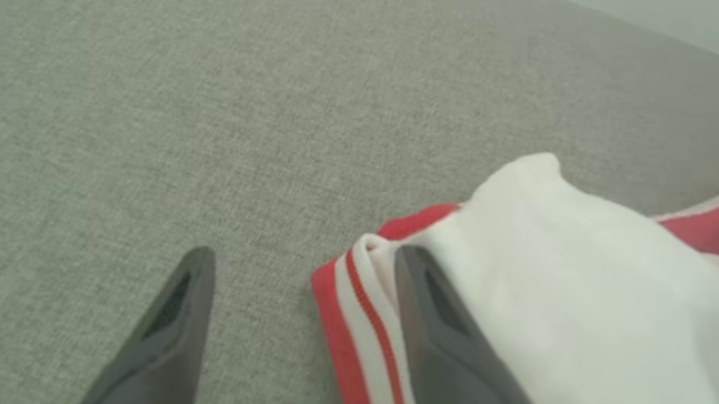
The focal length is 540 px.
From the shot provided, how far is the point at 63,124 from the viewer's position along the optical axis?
17.2 centimetres

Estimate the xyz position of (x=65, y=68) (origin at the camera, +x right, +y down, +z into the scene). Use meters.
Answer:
(-0.107, -0.050, 0.190)

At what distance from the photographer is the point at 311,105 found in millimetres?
205

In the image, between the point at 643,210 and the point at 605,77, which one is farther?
the point at 605,77

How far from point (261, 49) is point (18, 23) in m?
0.097

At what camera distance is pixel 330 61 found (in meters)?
0.229

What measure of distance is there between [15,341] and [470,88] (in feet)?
0.637

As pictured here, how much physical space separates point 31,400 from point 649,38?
35.9cm

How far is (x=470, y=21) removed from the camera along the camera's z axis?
11.24 inches

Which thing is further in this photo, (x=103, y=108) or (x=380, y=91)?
(x=380, y=91)

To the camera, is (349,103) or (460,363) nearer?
(460,363)

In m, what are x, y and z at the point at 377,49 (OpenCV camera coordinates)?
(0.007, -0.066, 0.243)

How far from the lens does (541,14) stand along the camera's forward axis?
12.42 inches

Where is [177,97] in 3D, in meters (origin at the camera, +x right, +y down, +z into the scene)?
(-0.066, -0.038, 0.192)

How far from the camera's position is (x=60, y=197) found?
0.153 metres

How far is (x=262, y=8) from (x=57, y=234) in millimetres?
146

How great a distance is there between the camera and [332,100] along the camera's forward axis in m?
0.210

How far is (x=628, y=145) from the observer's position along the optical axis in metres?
0.237

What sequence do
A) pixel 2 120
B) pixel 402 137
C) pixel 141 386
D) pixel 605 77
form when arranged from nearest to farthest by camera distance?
pixel 141 386, pixel 2 120, pixel 402 137, pixel 605 77

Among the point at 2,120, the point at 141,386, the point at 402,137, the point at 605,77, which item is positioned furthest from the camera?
the point at 605,77

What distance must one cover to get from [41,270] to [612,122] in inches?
9.06

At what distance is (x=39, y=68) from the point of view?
7.36 inches

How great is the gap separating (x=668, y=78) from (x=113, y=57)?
0.271m
